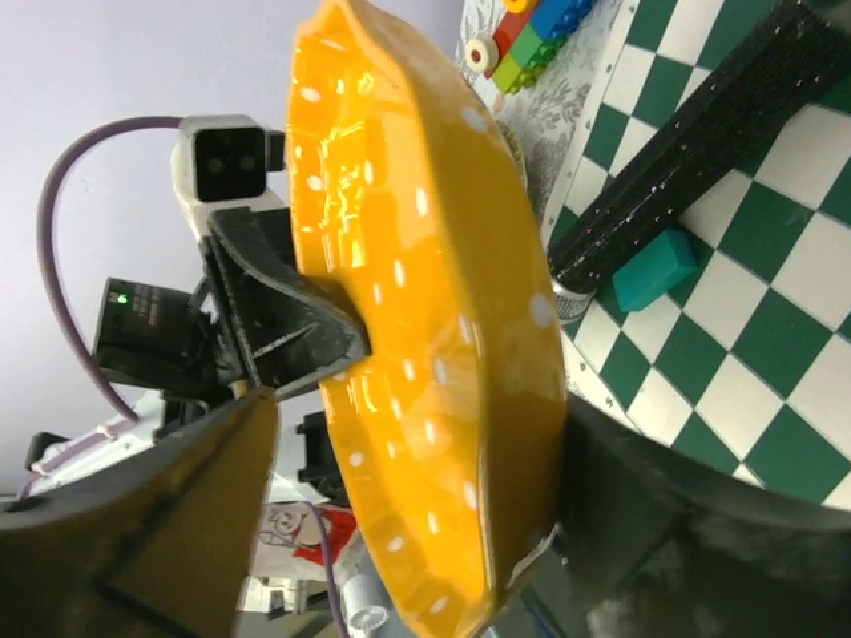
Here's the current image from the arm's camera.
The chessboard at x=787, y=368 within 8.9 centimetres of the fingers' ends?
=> no
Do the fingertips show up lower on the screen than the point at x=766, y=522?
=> No.
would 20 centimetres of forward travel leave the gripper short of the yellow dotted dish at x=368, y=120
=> no
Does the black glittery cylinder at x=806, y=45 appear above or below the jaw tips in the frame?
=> The black glittery cylinder at x=806, y=45 appears above the jaw tips in the frame.
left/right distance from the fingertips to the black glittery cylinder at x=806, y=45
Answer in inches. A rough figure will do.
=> Looks like 6 inches right.
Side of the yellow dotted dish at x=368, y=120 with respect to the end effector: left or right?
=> I'd say left.
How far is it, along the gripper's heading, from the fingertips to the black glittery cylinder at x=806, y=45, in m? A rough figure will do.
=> I'd say 0.14 metres.
